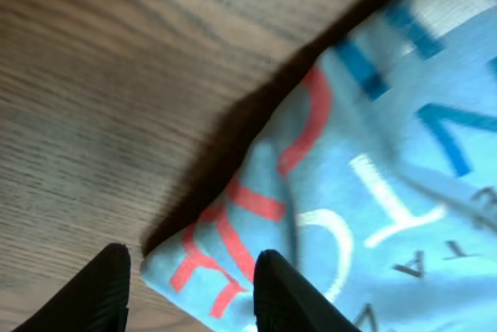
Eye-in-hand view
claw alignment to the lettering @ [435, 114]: Right: 79 millimetres, up: 20 millimetres
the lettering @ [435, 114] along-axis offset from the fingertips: 44 millimetres
